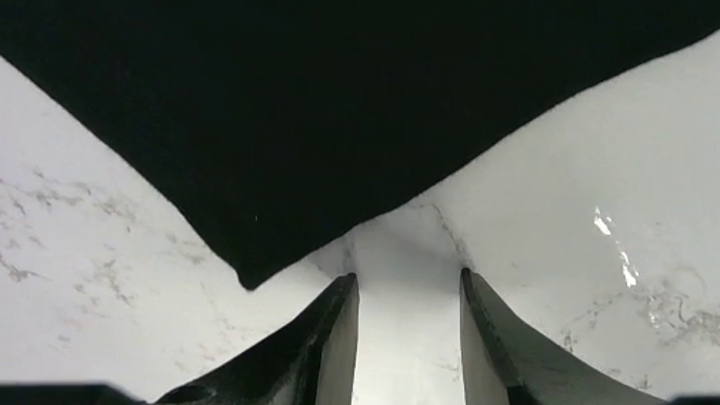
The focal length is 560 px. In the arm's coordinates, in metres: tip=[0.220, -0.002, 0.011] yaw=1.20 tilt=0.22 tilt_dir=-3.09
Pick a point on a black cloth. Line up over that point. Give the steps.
Black cloth: at (297, 47)
Spot straight below the gripper: (407, 279)
Gap right in the picture ≈ -0.020 m
Gap up in the picture ≈ 0.065 m
Picture right, in the arm's axes = (cos(yaw), sin(yaw)) = (cos(1.20), sin(1.20)) = (0.362, 0.932)
Picture up, in the arm's axes = (-sin(yaw), cos(yaw)) = (-0.932, 0.362)
Move = gap right × picture right + gap up × picture up = -0.020 × (0.362, 0.932) + 0.065 × (-0.932, 0.362) = (-0.068, 0.005) m
New position = tip + move = (0.220, -0.002) + (-0.068, 0.005) = (0.152, 0.003) m
Length of the move = √((-0.068)² + 0.005²) = 0.068 m
Lined up before the move (within 0.02 m)? 0.068 ≥ 0.02, so no
